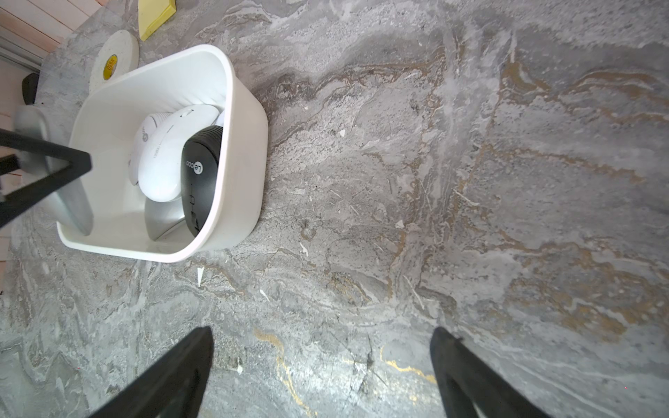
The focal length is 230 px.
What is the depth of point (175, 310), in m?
0.254
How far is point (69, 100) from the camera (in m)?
0.457
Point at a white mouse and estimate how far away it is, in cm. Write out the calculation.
Position in the image: (159, 176)
Edges: (149, 198), (194, 104)
Size in the image = √((194 - 149)² + (198 - 104)²) = 104 px
Actual size ≈ 10.2 cm
Distance from the camera = focal length × actual size / size in the image = 230 × 10.2 / 104 = 22.6 cm
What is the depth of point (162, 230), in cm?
25.8
